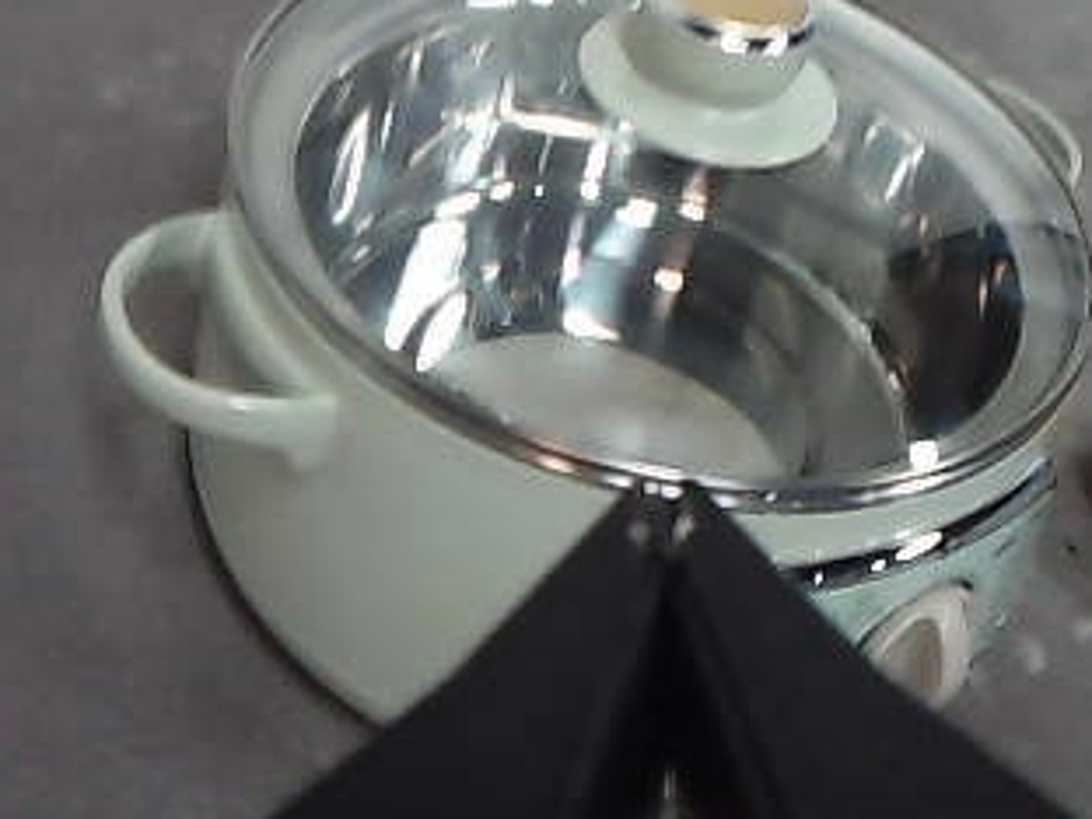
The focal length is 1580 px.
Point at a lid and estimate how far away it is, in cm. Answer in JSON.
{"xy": [764, 288], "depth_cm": 53.5}
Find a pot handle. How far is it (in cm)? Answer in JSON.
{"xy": [173, 246], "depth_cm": 39.4}
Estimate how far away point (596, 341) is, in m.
0.556
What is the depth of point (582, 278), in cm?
54.8
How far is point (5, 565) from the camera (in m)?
0.452
